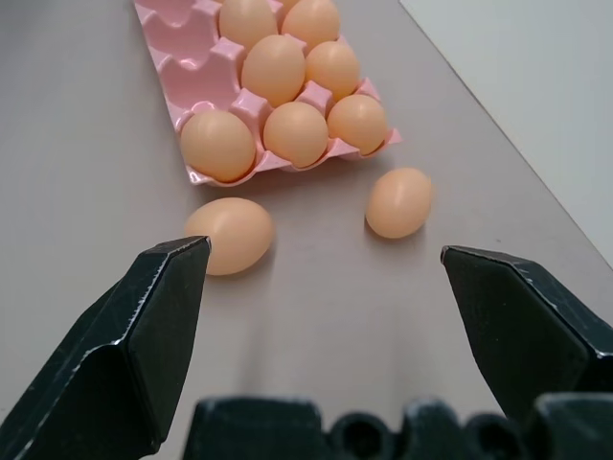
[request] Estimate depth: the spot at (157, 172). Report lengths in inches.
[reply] Its depth is about 8.8 inches.
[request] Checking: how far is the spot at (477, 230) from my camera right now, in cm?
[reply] It's roughly 24.3 centimeters from the lens.
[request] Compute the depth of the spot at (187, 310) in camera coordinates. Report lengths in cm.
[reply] The spot at (187, 310) sits about 8.2 centimeters away.
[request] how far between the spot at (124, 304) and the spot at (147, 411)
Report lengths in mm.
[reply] Looks like 18 millimeters.
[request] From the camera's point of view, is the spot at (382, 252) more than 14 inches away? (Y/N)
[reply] N
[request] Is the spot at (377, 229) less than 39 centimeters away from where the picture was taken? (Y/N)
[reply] Y
